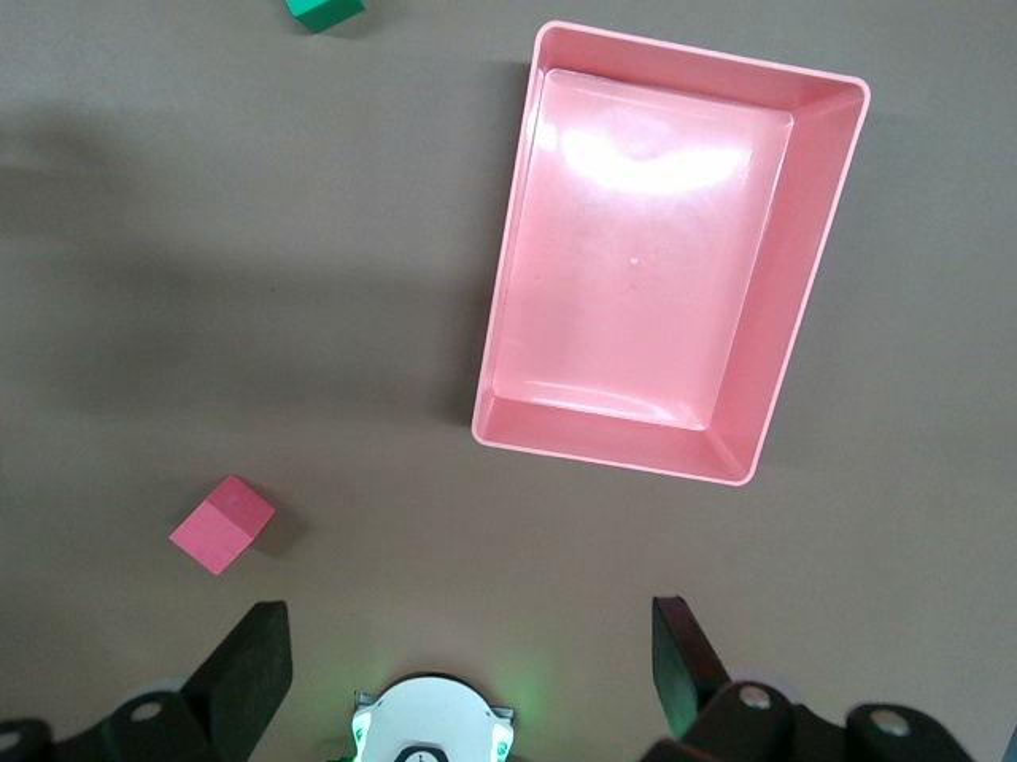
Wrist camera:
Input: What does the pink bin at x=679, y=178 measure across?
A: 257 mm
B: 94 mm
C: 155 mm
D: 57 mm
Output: A
